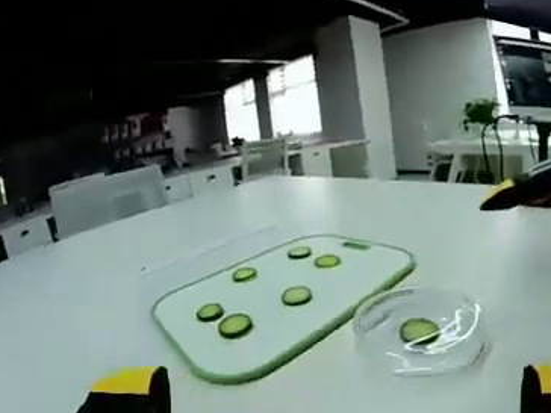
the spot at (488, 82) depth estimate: 3.50 m
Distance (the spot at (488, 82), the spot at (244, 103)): 4.55 m
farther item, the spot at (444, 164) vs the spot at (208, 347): the spot at (444, 164)
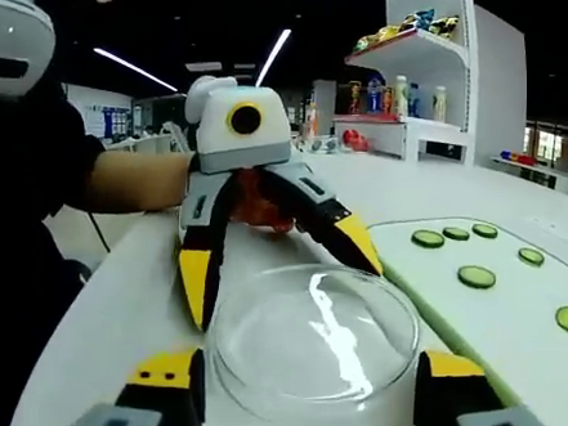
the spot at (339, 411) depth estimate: 0.09 m
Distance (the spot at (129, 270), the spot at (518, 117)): 3.68 m
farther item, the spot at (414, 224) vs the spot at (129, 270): the spot at (414, 224)
